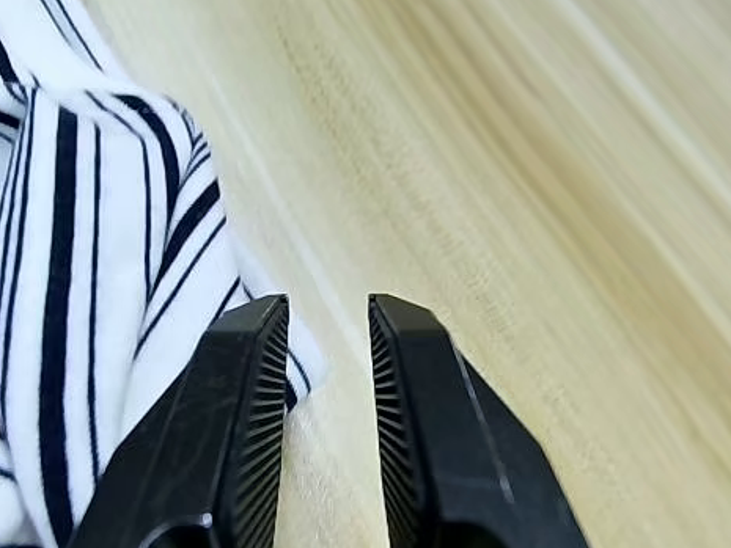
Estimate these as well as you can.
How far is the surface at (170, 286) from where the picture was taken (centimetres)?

Approximately 11.8 centimetres.

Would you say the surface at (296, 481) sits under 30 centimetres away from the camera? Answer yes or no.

Yes.

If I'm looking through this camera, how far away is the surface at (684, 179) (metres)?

Approximately 0.242 metres.

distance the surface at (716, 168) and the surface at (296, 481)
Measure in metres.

Approximately 0.264 metres.

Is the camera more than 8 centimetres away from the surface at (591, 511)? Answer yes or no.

Yes.

